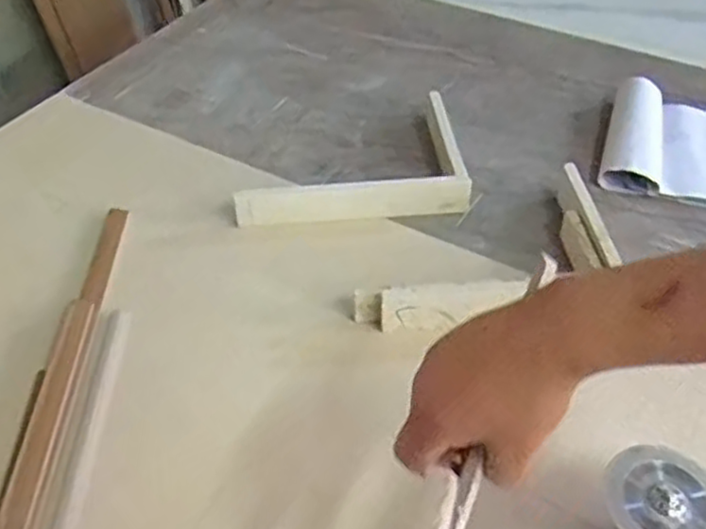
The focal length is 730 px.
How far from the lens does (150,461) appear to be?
0.71m

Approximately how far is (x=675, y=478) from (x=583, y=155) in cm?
54.2

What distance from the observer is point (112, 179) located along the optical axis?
100.2 cm

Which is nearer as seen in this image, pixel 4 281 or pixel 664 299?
pixel 664 299

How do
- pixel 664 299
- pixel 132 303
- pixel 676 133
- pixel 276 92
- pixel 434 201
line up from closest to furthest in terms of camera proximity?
1. pixel 664 299
2. pixel 132 303
3. pixel 434 201
4. pixel 676 133
5. pixel 276 92

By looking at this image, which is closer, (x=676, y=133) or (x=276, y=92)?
(x=676, y=133)

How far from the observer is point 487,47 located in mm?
1279

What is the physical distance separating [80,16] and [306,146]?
140.8 centimetres

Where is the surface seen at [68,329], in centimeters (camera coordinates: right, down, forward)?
(-31.5, 7.2, 81.2)

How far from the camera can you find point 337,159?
3.457 feet

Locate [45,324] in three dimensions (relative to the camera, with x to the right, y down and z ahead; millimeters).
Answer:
(-342, 67, 816)

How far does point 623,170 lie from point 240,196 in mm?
507

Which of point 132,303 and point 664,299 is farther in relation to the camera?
point 132,303

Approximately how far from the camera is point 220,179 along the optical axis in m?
1.00

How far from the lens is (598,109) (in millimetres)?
1108

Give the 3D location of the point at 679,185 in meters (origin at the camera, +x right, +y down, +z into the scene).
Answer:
(0.468, -0.113, 1.052)

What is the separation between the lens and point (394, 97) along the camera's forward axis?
121.1 cm

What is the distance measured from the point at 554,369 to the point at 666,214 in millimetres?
665

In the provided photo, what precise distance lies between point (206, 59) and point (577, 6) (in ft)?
2.72

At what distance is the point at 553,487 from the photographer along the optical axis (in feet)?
2.25

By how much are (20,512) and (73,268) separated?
1.038 ft

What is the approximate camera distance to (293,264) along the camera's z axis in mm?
901

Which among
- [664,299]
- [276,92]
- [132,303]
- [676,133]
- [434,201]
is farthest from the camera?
[276,92]
